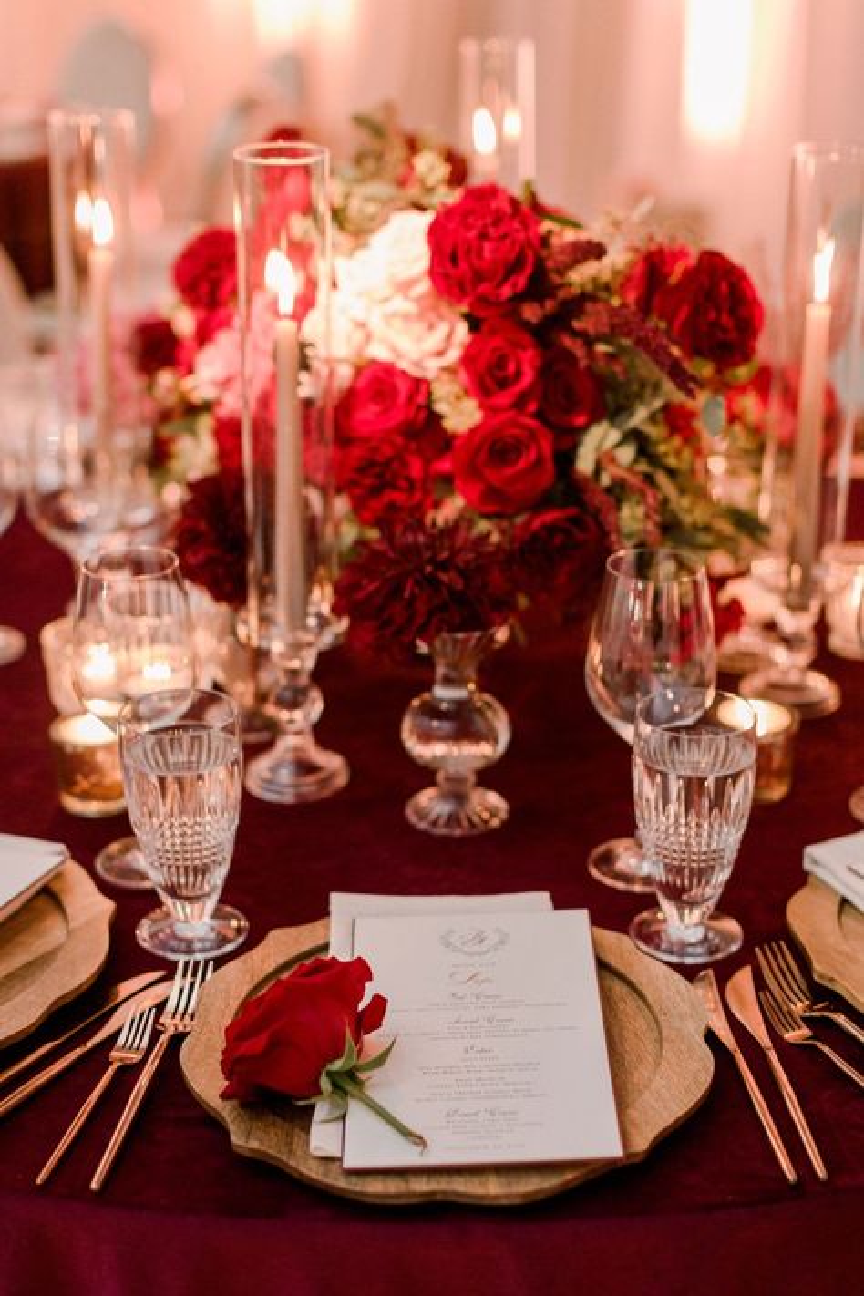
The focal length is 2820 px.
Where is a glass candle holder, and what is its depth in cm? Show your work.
Location: (288, 449)
Endpoints: (283, 143), (294, 799)
Apparent size = sqrt((294 - 283)**2 + (799 - 143)**2) = 656 px
Physical size ~ 47.9 cm
Distance from the camera = focal length * physical size / apparent size = 2820 * 47.9 / 656 = 205.9 cm
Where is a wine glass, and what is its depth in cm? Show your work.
Location: (644, 658)
Endpoints: (611, 884), (662, 549)
Apparent size = sqrt((662 - 611)**2 + (884 - 549)**2) = 339 px
Physical size ~ 23.4 cm
Distance from the camera = focal length * physical size / apparent size = 2820 * 23.4 / 339 = 194.7 cm
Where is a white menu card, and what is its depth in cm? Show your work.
Location: (485, 1041)
Endpoints: (474, 914), (496, 1162)
Apparent size = sqrt((496 - 474)**2 + (1162 - 914)**2) = 249 px
Physical size ~ 15.1 cm
Distance from the camera = focal length * physical size / apparent size = 2820 * 15.1 / 249 = 171.0 cm
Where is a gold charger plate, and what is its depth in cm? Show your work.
Location: (633, 1047)
Endpoints: (192, 1087), (713, 1069)
Apparent size = sqrt((713 - 192)**2 + (1087 - 1069)**2) = 521 px
Physical size ~ 31.4 cm
Distance from the camera = focal length * physical size / apparent size = 2820 * 31.4 / 521 = 170.0 cm
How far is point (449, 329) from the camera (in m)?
2.132
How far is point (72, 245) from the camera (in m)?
2.502
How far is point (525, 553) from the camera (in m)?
2.082
